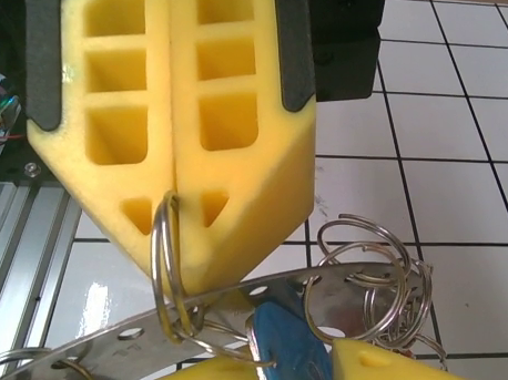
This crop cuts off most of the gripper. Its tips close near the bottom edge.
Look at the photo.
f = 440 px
Q: Relative to the gripper, how far over to the left or right is the key?
A: Left 0.3 centimeters.
